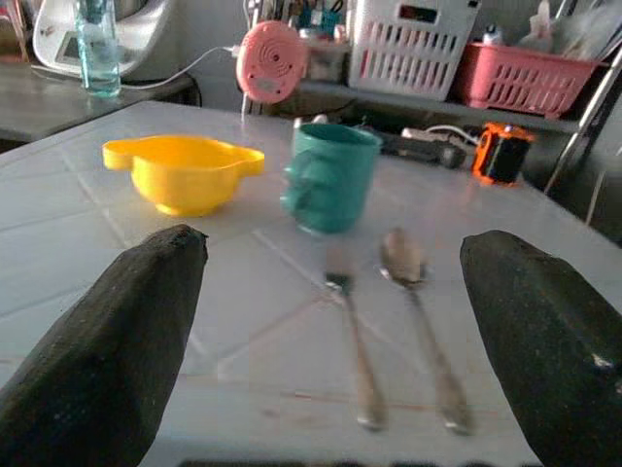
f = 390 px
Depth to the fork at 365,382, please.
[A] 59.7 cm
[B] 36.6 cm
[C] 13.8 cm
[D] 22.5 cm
[D] 22.5 cm

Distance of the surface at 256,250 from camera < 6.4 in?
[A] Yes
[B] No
[B] No

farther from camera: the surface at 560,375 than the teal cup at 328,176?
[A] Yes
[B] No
[B] No

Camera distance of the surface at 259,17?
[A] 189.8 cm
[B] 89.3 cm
[B] 89.3 cm

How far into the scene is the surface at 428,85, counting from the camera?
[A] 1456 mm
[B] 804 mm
[B] 804 mm

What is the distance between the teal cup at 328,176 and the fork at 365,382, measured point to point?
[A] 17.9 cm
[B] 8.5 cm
[A] 17.9 cm

